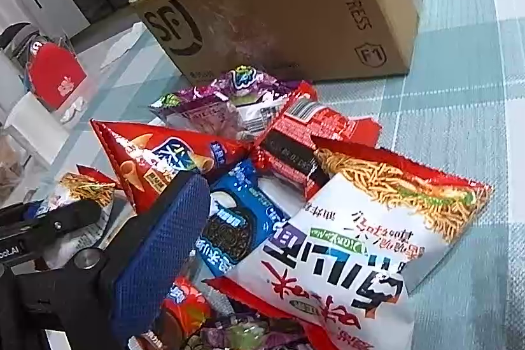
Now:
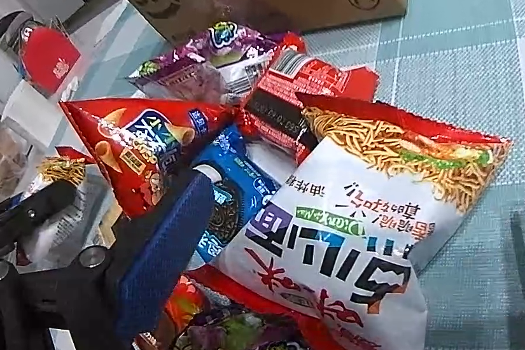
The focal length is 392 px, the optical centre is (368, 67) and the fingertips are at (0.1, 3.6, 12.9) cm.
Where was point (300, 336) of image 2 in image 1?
[302, 341]
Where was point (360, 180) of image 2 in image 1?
[365, 210]
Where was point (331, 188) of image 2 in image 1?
[340, 214]
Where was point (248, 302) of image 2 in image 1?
[258, 309]
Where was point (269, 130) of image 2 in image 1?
[282, 166]
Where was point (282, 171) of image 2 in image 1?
[290, 204]
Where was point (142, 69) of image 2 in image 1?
[164, 100]
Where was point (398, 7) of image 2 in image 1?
[402, 67]
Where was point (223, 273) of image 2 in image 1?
[236, 283]
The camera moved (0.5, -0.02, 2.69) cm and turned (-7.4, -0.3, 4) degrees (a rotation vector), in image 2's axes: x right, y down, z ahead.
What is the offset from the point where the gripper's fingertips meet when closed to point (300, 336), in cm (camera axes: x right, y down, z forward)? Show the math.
Same point in image 1: (302, 341)
Lens distortion: too large to triangulate
Estimated depth ≈ 11.4 cm
Right of the camera ≈ -2.4 cm
Down from the camera ≈ 9.6 cm
Offset = (right, down, depth) - fingertips = (-2.4, 9.6, 11.4) - (0.1, 3.6, 12.9) = (-2.5, 6.0, -1.5) cm
Would the fingertips close on that exact spot? no
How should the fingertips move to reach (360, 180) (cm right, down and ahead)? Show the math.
Same point in image 1: (365, 210)
Lens distortion: too large to triangulate
Estimated depth ≈ 11.4 cm
Right of the camera = (x - centre x) × depth / focal length = (360 - 368) × 11.4 / 392 = -0.2 cm
Down from the camera = (y - centre y) × depth / focal length = (180 - 67) × 11.4 / 392 = 3.3 cm
Offset = (right, down, depth) - fingertips = (-0.2, 3.3, 11.4) - (0.1, 3.6, 12.9) = (-0.3, -0.3, -1.5) cm
Would the fingertips close on that exact spot? yes
